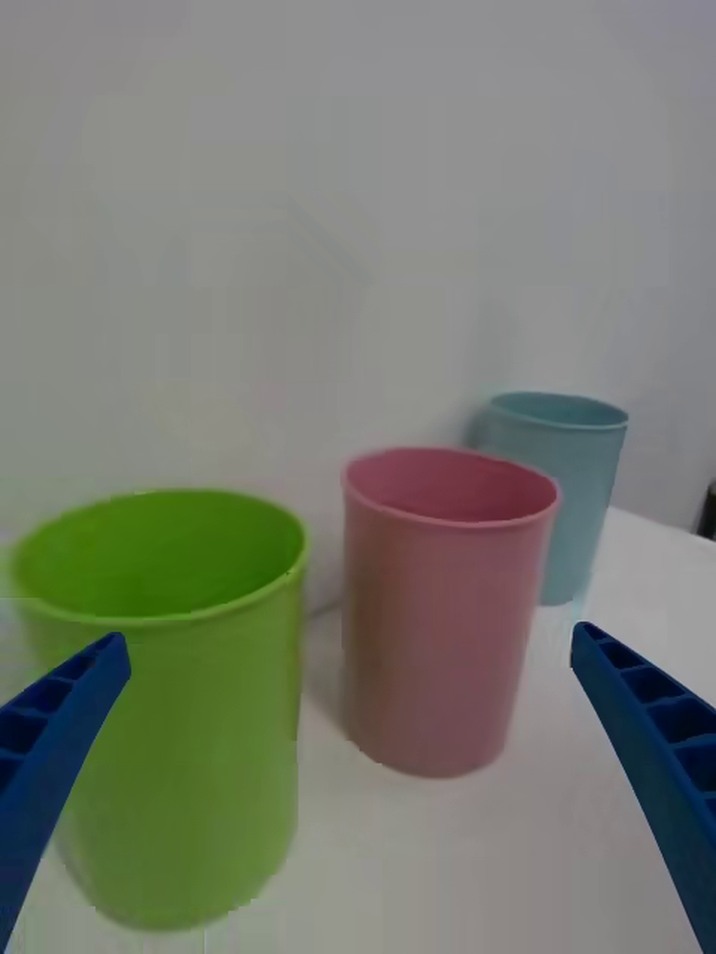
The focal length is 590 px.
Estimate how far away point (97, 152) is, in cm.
38.6
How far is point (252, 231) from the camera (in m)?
0.47
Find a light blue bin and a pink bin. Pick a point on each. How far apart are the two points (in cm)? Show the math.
Light blue bin: at (567, 461), depth ≈ 63.4 cm
Pink bin: at (442, 641), depth ≈ 40.9 cm
Difference across the image ≈ 21.5 cm
Depth difference = 63.4 − 40.9 = 22.5 cm
Straight-line distance = √(difference across the image² + depth difference²) = √(21.5² + 22.5²) = 31.1 cm
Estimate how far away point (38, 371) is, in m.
0.40
